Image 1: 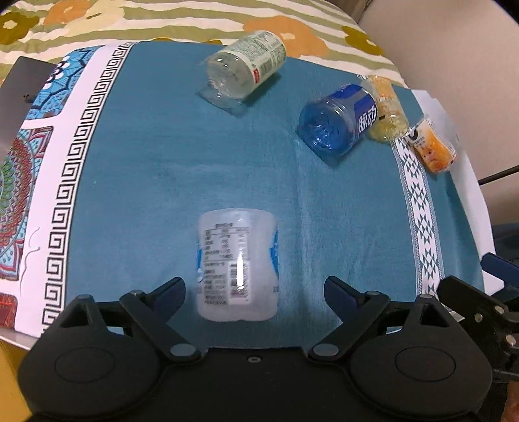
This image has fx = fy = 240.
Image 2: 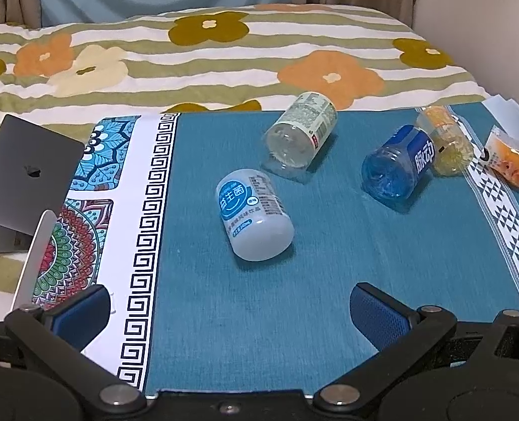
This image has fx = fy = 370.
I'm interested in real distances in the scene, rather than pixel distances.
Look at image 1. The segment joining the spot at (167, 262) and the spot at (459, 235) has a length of 0.414 meters.
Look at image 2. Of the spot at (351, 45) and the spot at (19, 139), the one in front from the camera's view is the spot at (19, 139).
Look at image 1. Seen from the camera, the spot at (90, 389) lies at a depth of 0.037 meters.
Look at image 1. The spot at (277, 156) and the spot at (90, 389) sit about 0.247 meters from each other.
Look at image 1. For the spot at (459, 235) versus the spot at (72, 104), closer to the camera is the spot at (72, 104).
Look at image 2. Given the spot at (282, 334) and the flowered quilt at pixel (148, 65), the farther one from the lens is the flowered quilt at pixel (148, 65).
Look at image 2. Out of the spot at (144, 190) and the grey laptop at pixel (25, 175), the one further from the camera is the grey laptop at pixel (25, 175).
